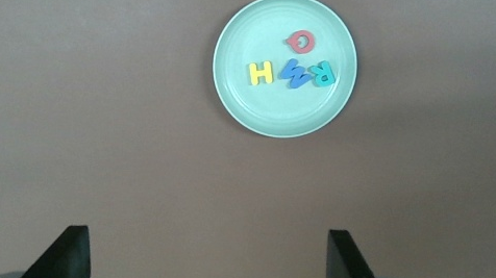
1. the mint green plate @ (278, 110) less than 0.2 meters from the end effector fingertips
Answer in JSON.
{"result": false}
